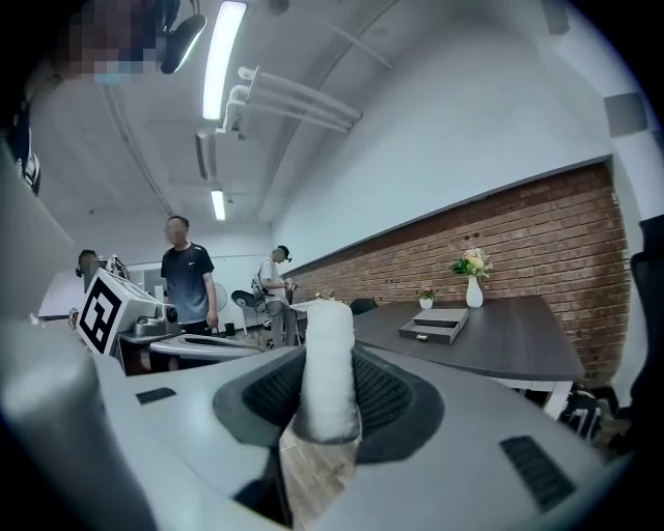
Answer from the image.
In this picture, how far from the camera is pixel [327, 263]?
91.9 inches
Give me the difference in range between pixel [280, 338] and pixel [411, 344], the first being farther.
51.8 inches
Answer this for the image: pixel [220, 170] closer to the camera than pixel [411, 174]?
no
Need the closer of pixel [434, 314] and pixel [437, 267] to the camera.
pixel [434, 314]
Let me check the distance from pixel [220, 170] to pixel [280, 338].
93.9 inches
